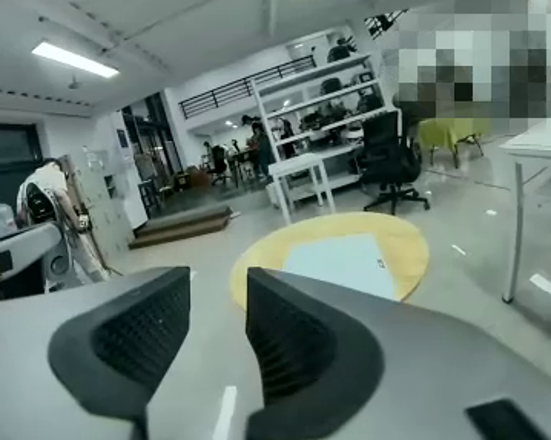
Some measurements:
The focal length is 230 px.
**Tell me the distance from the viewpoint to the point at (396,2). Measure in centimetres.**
Around 317.8 centimetres.

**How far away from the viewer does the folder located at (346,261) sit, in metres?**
Maybe 0.598 metres.

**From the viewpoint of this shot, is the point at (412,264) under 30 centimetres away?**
No.

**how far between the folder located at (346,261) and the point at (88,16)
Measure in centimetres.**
Straight line: 319.7 centimetres.

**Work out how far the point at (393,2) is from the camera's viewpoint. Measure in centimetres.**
It's about 318.0 centimetres away.

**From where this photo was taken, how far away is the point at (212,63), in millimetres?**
The depth is 3633 millimetres.

